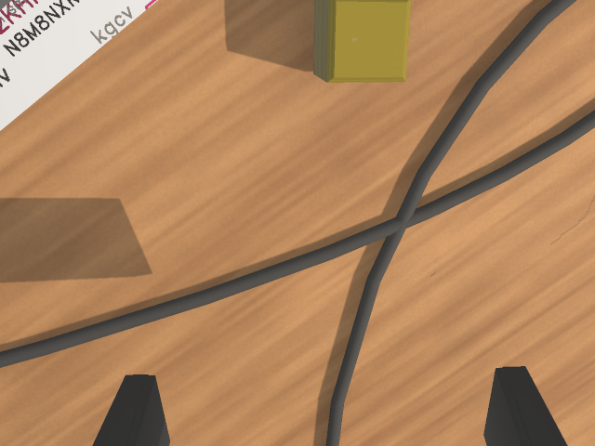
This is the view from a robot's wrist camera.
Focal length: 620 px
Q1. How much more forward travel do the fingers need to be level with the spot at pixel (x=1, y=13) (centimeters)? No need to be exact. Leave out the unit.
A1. 6

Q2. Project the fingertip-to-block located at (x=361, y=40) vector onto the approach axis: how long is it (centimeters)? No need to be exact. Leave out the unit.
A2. 5

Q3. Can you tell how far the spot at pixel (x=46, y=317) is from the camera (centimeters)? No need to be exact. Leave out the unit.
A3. 17

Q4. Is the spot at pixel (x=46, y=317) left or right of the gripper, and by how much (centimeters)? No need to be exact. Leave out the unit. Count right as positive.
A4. -8

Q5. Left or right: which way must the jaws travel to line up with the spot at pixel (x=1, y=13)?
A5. left

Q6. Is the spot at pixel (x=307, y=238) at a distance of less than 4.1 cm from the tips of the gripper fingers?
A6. No.

